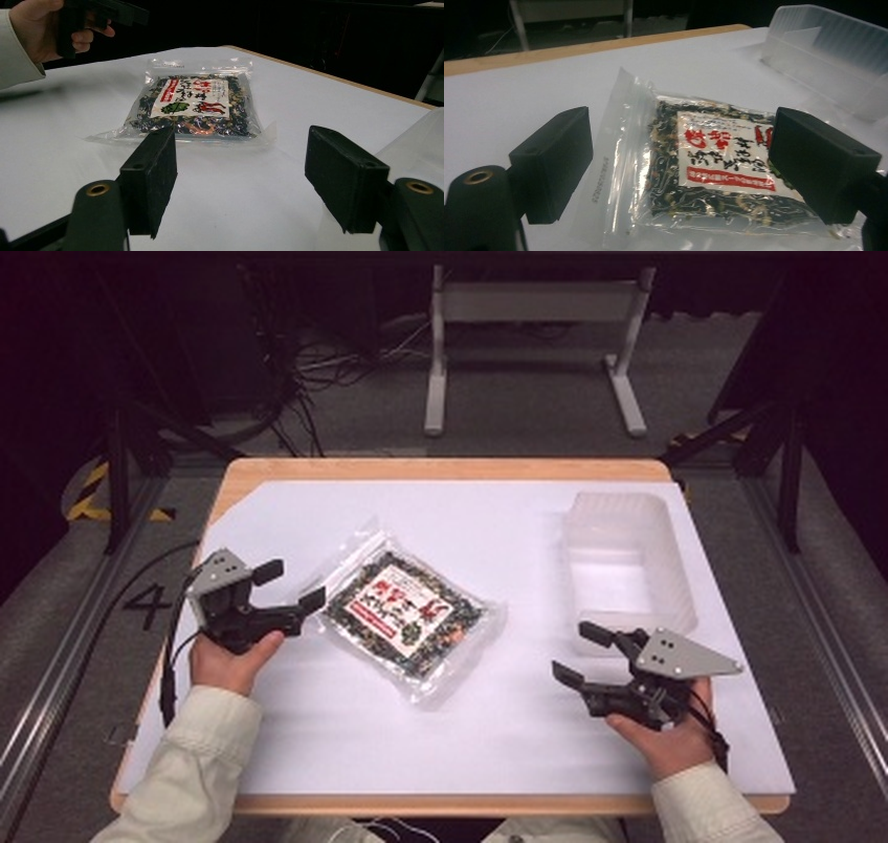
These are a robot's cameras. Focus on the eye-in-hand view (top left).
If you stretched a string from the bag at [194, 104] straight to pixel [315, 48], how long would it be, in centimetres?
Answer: My estimate is 159.5 cm.
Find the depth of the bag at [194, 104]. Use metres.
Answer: Close to 0.302 m.
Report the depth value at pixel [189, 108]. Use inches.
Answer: 11.5 in from the camera.
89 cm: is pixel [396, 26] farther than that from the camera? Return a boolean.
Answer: true
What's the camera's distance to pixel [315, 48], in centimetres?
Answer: 162.9 cm.
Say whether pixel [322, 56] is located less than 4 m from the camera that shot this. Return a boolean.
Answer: true
